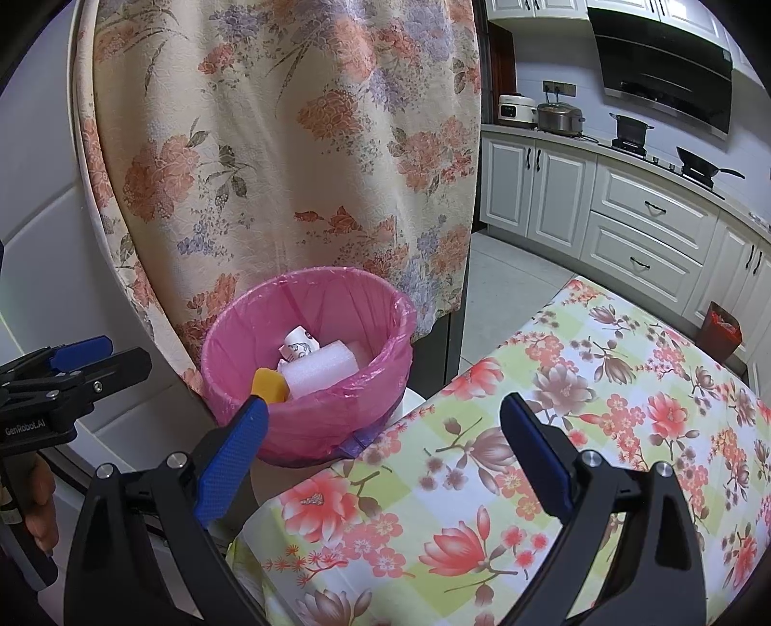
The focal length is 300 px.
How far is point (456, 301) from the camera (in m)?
0.723
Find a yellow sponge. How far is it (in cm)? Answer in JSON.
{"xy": [269, 383], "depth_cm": 36.4}
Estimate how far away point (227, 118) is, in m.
0.265
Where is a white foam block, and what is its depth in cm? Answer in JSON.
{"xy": [319, 370], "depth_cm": 32.1}
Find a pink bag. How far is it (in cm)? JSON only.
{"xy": [349, 305], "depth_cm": 42.2}
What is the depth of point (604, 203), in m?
1.174
